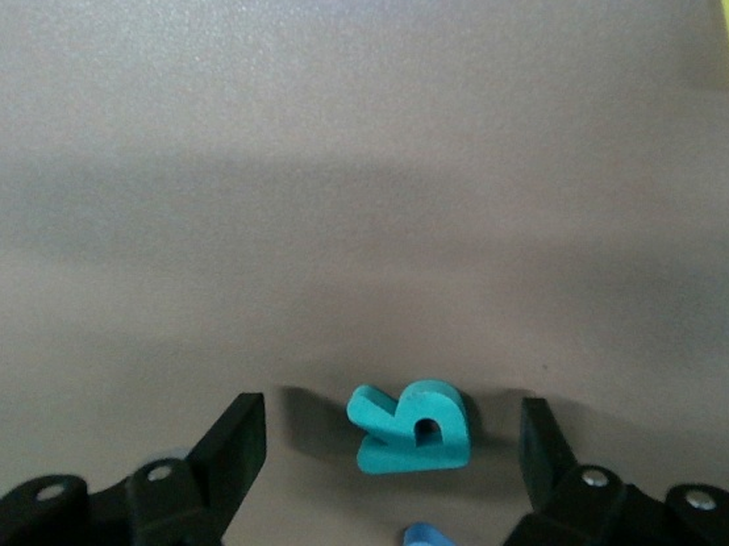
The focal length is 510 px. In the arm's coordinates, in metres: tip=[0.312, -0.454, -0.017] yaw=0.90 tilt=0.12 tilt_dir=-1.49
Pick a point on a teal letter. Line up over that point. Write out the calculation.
Teal letter: pixel (412, 429)
Going straight down, the gripper lands at: (393, 428)
Offset right in the image ≈ 0.008 m
Offset up in the image ≈ 0.009 m
Image right, in the arm's axes = (cos(yaw), sin(yaw)) = (cos(0.90), sin(0.90)) = (0.622, 0.783)
Image up, in the arm's axes = (-sin(yaw), cos(yaw)) = (-0.783, 0.622)
Move = offset right · image right + offset up · image up = 0.008 · (0.622, 0.783) + 0.009 · (-0.783, 0.622) = (-0.002, 0.012) m
New position = tip + move = (0.312, -0.454) + (-0.002, 0.012) = (0.310, -0.442) m
Distance to move = √((-0.002)² + 0.012²) = 0.012 m
Lined up before moving (within 0.02 m)? 0.012 < 0.02, so yes
